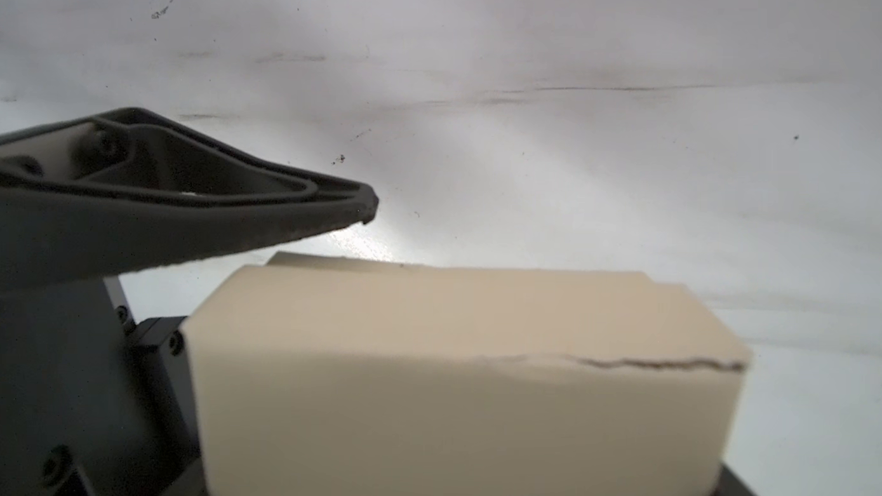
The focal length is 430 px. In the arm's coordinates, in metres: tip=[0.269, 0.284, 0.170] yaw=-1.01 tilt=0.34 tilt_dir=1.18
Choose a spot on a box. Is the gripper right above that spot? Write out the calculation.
Box: pixel (463, 434)
Going straight down, the gripper lands at: (443, 455)
Error right in the picture ≈ 0.008 m
Error up in the picture ≈ 0.022 m
Picture right, in the arm's axes = (cos(yaw), sin(yaw)) = (cos(-1.01), sin(-1.01)) = (0.532, -0.847)
Picture up, in the arm's axes = (-sin(yaw), cos(yaw)) = (0.847, 0.532)
Move = error right * picture right + error up * picture up = 0.008 * (0.532, -0.847) + 0.022 * (0.847, 0.532) = (0.023, 0.005) m
New position = tip + move = (0.269, 0.284) + (0.023, 0.005) = (0.292, 0.289) m
Distance to move = sqrt(0.023^2 + 0.005^2) = 0.024 m
Lined up (within 0.02 m)? 0.024 >= 0.02, so no
